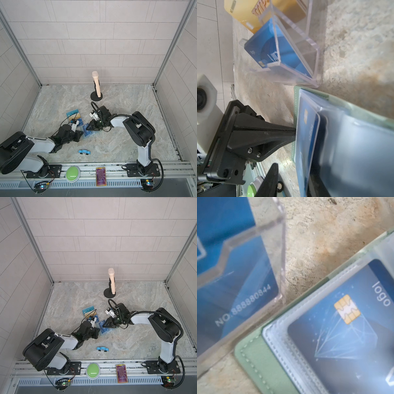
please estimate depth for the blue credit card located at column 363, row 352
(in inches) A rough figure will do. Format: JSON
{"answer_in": 3}
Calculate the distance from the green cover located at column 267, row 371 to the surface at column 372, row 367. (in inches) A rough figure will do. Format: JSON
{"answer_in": 2}
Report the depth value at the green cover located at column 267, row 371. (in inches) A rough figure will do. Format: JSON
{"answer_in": 4}
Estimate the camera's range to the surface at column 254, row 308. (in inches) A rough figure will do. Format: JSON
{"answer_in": 4}
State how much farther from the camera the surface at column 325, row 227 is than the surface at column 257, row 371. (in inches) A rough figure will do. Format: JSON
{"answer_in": 2}
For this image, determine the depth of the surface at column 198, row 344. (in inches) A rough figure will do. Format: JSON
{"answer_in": 3}
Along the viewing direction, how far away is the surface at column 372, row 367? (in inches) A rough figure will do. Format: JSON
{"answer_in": 3}
